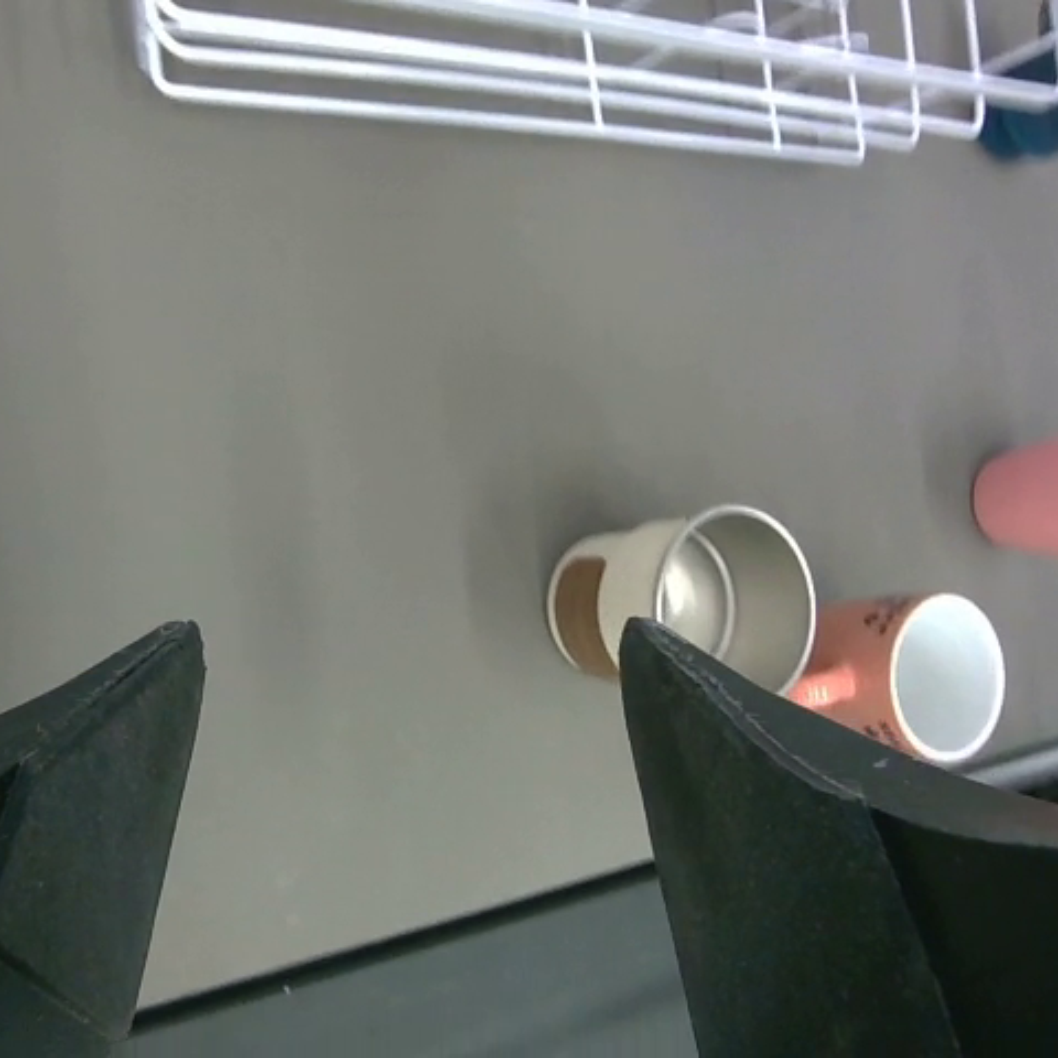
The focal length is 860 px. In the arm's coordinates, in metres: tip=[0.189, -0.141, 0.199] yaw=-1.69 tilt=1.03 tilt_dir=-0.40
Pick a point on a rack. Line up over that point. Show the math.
Rack: pixel (228, 56)
Spot straight below the gripper: (208, 630)
Error right in the picture: about 0.000 m
Error up in the picture: about 0.220 m
Picture right, in the arm's axes = (cos(yaw), sin(yaw)) = (cos(-1.69), sin(-1.69)) = (-0.119, -0.993)
Picture up, in the arm's axes = (-sin(yaw), cos(yaw)) = (0.993, -0.119)
Move = error right * picture right + error up * picture up = 0.000 * (-0.119, -0.993) + 0.220 * (0.993, -0.119) = (0.218, -0.026) m
Goal = tip + move = (0.189, -0.141) + (0.218, -0.026) = (0.407, -0.167) m
Distance to move = sqrt(0.218^2 + (-0.026)^2) = 0.220 m
Lined up before moving (within 0.02 m)? 0.220 >= 0.02, so no
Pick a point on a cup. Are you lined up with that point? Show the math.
Cup: pixel (724, 574)
Spot straight below the gripper: (208, 630)
Error right in the picture: about 0.197 m
Error up in the picture: about 0.021 m
Picture right, in the arm's axes = (cos(yaw), sin(yaw)) = (cos(-1.69), sin(-1.69)) = (-0.119, -0.993)
Picture up, in the arm's axes = (-sin(yaw), cos(yaw)) = (0.993, -0.119)
Move = error right * picture right + error up * picture up = 0.197 * (-0.119, -0.993) + 0.021 * (0.993, -0.119) = (-0.003, -0.198) m
Goal = tip + move = (0.189, -0.141) + (-0.003, -0.198) = (0.186, -0.339) m
Distance to move = sqrt((-0.003)^2 + (-0.198)^2) = 0.198 m
Lined up (within 0.02 m)? 0.198 >= 0.02, so no
